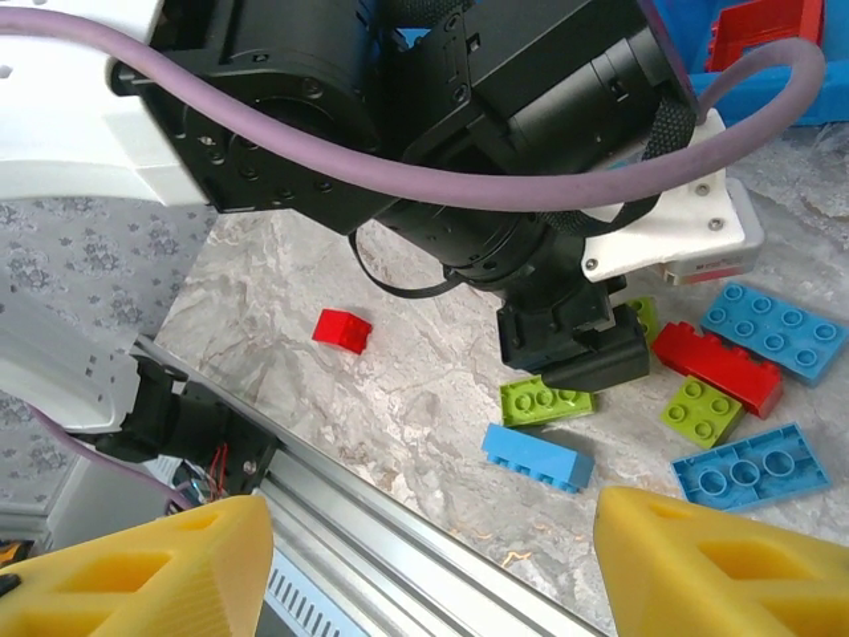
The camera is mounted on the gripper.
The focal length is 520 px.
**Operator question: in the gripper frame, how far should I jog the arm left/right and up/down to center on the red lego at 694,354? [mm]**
right: 149 and down: 69

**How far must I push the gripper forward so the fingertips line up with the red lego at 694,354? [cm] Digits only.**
18.1

